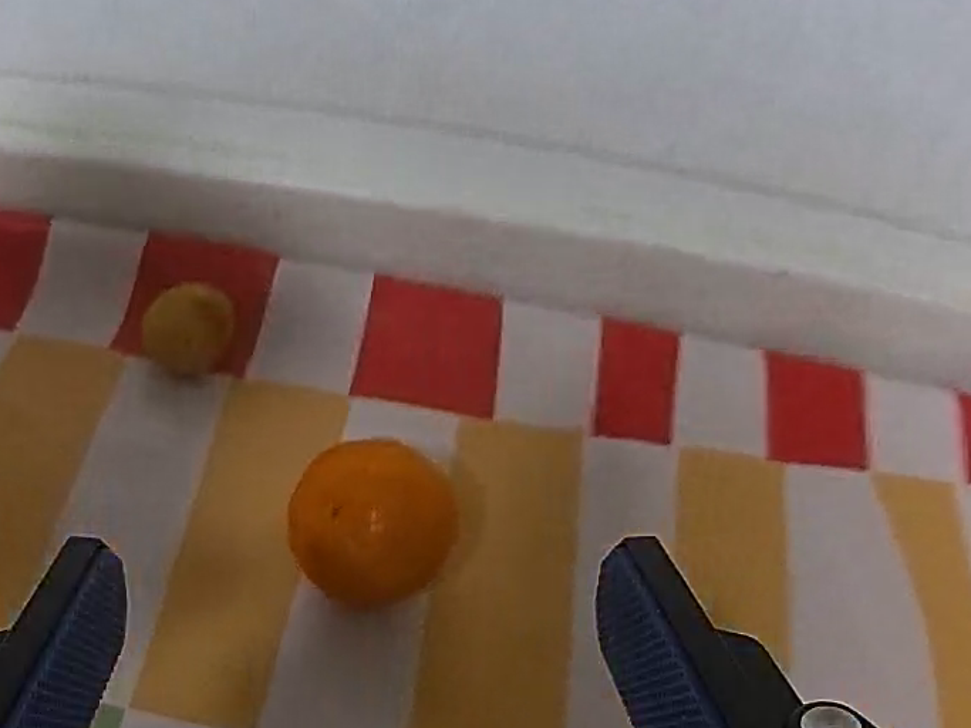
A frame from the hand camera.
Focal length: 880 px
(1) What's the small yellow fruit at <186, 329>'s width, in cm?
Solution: 3 cm
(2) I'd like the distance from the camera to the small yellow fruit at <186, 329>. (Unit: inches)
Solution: 10 in
